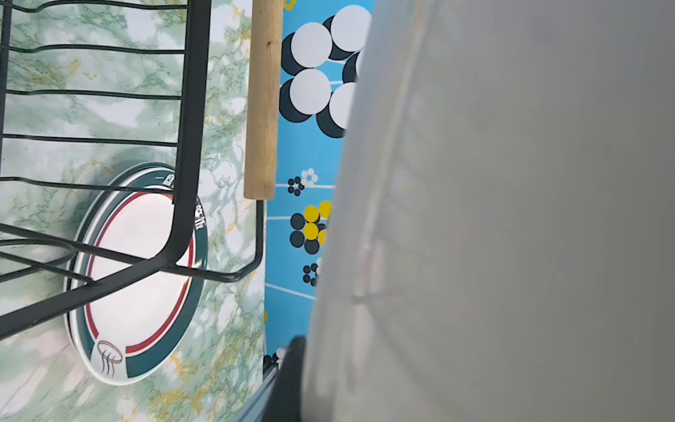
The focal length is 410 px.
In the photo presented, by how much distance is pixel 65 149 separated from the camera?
0.323 m

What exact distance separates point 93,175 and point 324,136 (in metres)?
0.423

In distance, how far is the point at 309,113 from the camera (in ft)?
2.362

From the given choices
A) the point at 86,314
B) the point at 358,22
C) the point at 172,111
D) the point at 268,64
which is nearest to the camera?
the point at 268,64

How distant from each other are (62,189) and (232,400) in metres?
0.423

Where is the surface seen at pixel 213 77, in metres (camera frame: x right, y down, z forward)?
(-0.162, -0.164, 0.511)

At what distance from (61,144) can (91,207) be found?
2.10 inches

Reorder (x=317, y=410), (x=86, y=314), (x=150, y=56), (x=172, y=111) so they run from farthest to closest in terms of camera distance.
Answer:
(x=172, y=111)
(x=150, y=56)
(x=86, y=314)
(x=317, y=410)

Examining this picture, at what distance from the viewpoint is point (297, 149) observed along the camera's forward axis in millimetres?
733

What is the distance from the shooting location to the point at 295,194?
0.746 m

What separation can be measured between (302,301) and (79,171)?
0.491m

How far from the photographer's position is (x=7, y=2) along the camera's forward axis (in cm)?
25.3

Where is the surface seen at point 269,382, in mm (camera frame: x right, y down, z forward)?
(-13, 29, 84)

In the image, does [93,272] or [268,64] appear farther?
[93,272]

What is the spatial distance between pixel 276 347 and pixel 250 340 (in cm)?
11.1

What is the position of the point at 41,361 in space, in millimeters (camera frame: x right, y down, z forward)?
(-226, 103, 335)

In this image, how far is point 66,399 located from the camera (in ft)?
1.198

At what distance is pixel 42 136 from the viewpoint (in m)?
0.289

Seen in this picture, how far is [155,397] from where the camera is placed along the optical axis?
1.569ft

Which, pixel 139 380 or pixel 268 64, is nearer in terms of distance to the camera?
pixel 268 64

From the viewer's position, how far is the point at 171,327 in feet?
1.501

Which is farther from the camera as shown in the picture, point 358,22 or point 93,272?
point 358,22

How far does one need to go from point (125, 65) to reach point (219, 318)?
0.346 m
